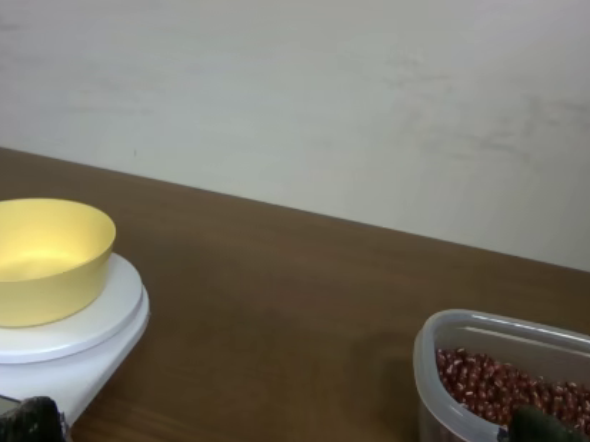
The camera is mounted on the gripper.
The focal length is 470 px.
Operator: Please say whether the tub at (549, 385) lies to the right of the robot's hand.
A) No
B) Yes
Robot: B)
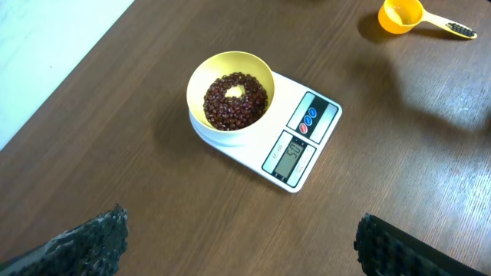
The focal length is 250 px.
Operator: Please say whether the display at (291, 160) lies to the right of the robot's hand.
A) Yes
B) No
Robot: A)
